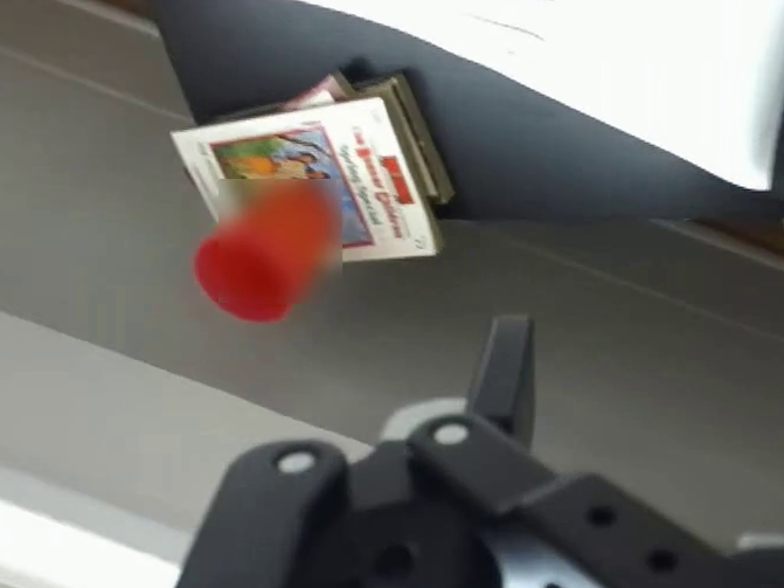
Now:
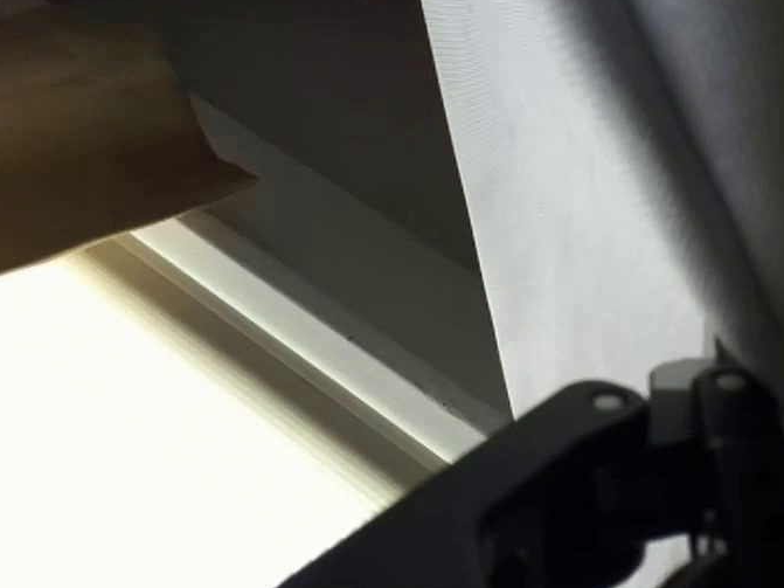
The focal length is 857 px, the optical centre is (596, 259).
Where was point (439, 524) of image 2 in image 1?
on the gripper
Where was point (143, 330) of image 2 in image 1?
out of view
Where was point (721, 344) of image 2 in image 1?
moved
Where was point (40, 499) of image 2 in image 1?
out of view
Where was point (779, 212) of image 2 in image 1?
out of view
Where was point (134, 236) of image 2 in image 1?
out of view
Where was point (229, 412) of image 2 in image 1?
out of view
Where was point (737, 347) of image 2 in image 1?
moved
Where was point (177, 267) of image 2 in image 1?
out of view
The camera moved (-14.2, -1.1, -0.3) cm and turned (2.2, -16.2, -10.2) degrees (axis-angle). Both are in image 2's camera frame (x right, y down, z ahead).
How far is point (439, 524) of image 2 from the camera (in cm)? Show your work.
Same point in image 1: it moves with the camera, so can't triangulate
Estimated depth ≈ 9.7 cm
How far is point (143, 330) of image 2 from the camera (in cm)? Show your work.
Same point in image 1: out of view, so can't triangulate
Estimated depth ≈ 65.1 cm
